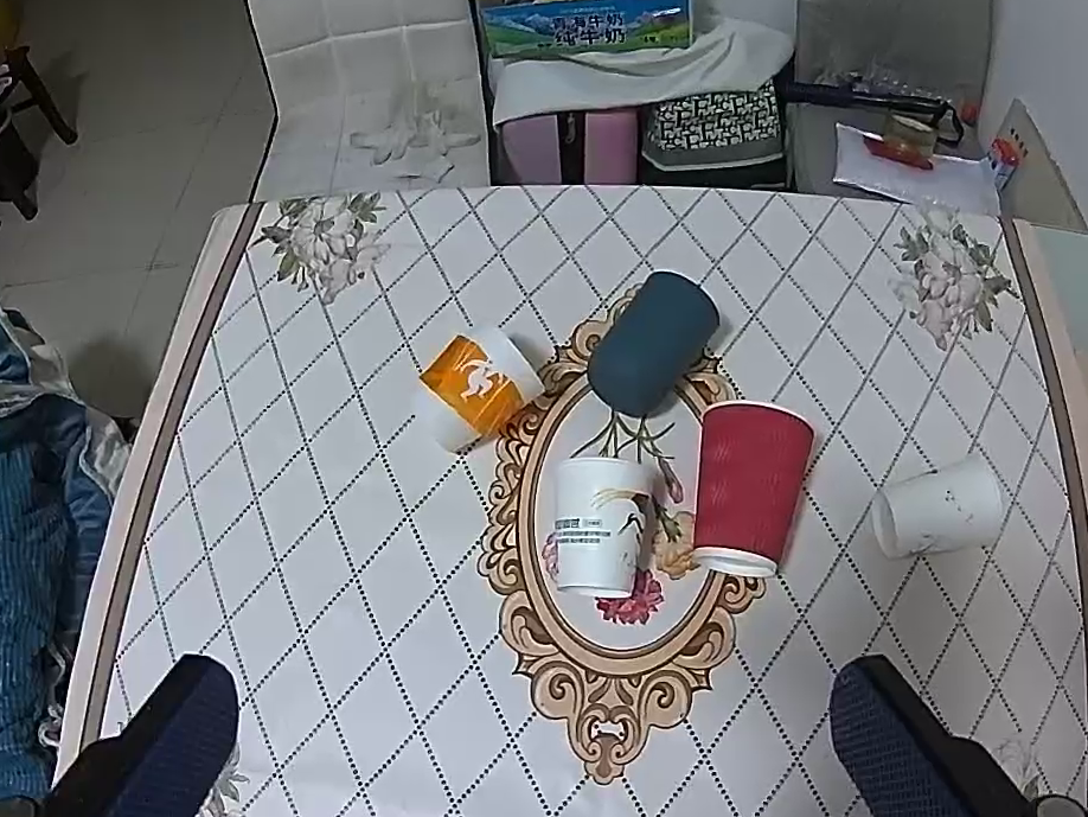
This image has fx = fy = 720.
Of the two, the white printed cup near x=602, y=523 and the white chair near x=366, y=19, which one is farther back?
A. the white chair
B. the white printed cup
A.

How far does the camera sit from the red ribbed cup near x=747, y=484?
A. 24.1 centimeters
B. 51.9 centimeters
B.

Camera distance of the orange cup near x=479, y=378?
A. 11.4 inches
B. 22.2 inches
B.

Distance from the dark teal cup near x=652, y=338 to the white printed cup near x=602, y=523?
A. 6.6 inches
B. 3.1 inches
A.

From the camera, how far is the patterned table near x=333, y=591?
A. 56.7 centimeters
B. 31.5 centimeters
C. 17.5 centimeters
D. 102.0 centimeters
A.

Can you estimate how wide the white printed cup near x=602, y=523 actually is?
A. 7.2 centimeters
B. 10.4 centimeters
A.

